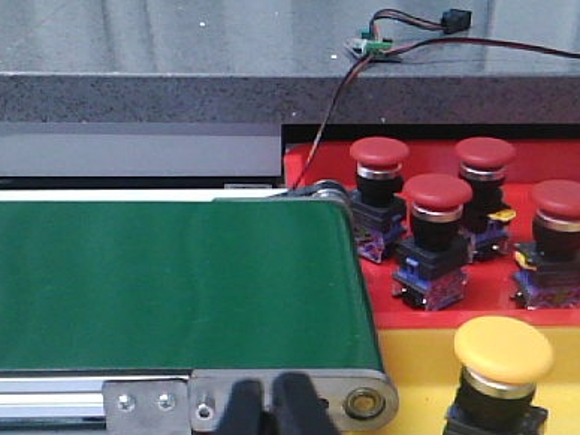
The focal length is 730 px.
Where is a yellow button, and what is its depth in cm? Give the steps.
Location: (500, 347)
Edge pixels: (455, 349), (552, 349)
Apparent size = 552 − 455 = 97 px
True size ≈ 3.6 cm
Distance from the camera = focal length × true size ÷ apparent size = 730 × 3.6 ÷ 97 = 27.1 cm
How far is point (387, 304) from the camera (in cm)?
44.5
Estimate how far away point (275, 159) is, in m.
0.60
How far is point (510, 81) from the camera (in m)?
0.55
